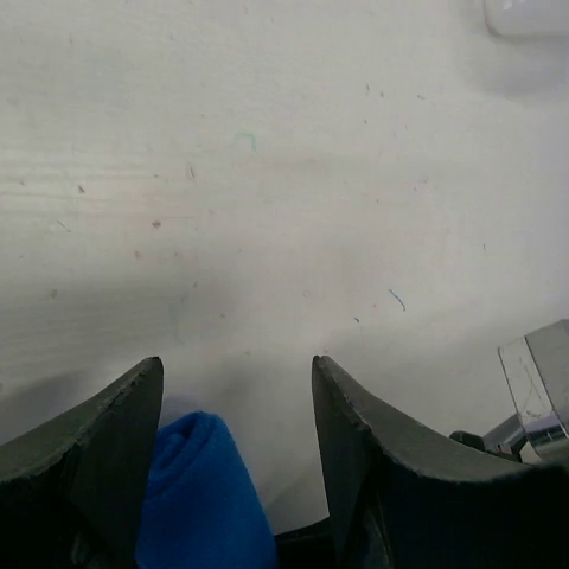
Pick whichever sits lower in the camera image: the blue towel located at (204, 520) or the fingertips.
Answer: the blue towel located at (204, 520)
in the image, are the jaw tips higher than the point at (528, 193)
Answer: no
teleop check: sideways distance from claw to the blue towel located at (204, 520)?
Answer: 1.4 cm left
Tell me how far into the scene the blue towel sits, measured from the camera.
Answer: ~16.8 cm
